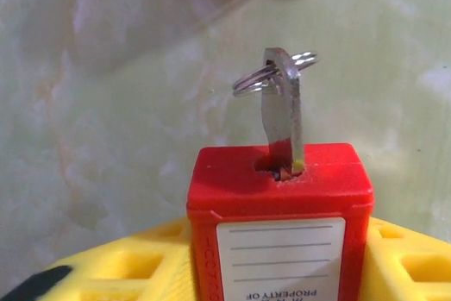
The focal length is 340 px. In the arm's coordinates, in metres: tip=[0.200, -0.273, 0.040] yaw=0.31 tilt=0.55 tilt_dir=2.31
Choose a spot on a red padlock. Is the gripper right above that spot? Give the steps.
Red padlock: at (280, 245)
Spot straight below the gripper: (279, 212)
Gap right in the image ≈ 0.005 m
Gap up in the image ≈ 0.000 m
Image right, in the arm's axes = (cos(yaw), sin(yaw)) = (cos(0.31), sin(0.31)) = (0.952, 0.305)
Image up, in the arm's axes = (-sin(yaw), cos(yaw)) = (-0.305, 0.952)
Move = gap right * image right + gap up * image up = 0.005 * (0.952, 0.305) + 0.000 * (-0.305, 0.952) = (0.005, 0.002) m
Goal = tip + move = (0.200, -0.273) + (0.005, 0.002) = (0.205, -0.271) m
Distance to move = sqrt(0.005^2 + 0.002^2) = 0.005 m
Lined up (within 0.02 m)? 0.005 < 0.02, so yes
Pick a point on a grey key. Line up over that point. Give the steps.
Grey key: at (281, 116)
Spot straight below the gripper: (279, 212)
Gap right in the image ≈ 0.006 m
Gap up in the image ≈ 0.029 m
Image right, in the arm's axes = (cos(yaw), sin(yaw)) = (cos(0.31), sin(0.31)) = (0.952, 0.305)
Image up, in the arm's axes = (-sin(yaw), cos(yaw)) = (-0.305, 0.952)
Move = gap right * image right + gap up * image up = 0.006 * (0.952, 0.305) + 0.029 * (-0.305, 0.952) = (-0.003, 0.029) m
Goal = tip + move = (0.200, -0.273) + (-0.003, 0.029) = (0.197, -0.244) m
Distance to move = sqrt((-0.003)^2 + 0.029^2) = 0.029 m
Lined up before moving (within 0.02 m)? 0.029 >= 0.02, so no
